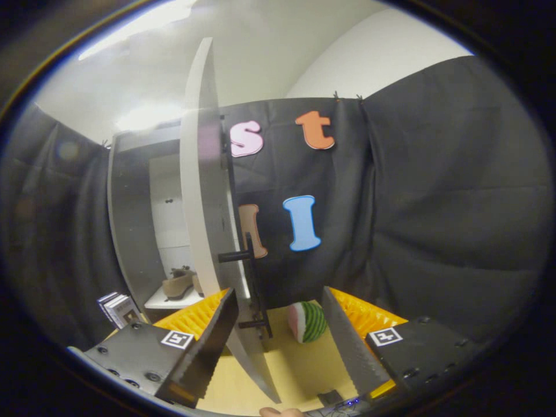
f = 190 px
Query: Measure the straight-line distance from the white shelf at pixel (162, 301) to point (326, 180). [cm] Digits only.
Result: 90.9
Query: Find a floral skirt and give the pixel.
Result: no floral skirt in this image
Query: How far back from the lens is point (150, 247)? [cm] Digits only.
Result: 59.5
